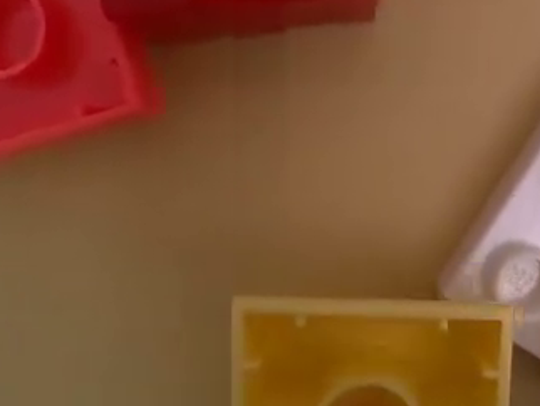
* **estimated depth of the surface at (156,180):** 10.0 centimetres
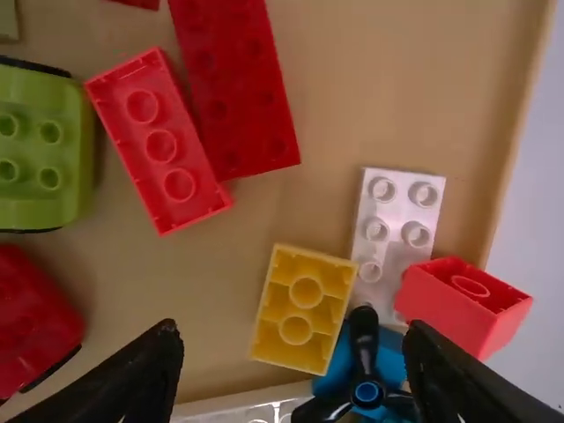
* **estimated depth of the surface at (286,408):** 15.6 centimetres
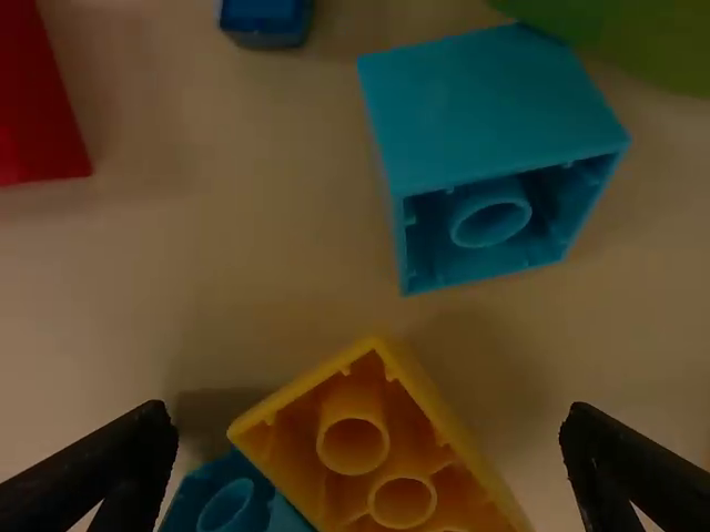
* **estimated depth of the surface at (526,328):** 9.8 centimetres
